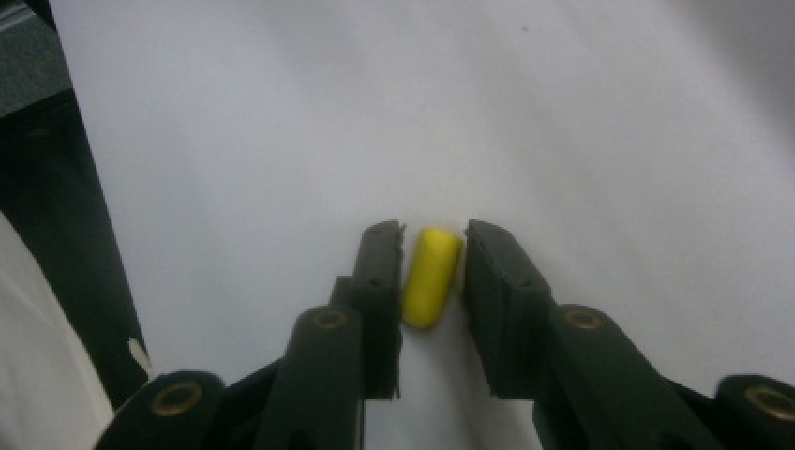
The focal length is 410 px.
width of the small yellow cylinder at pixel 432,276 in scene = 1.1 cm
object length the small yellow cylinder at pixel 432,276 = 2.5 cm
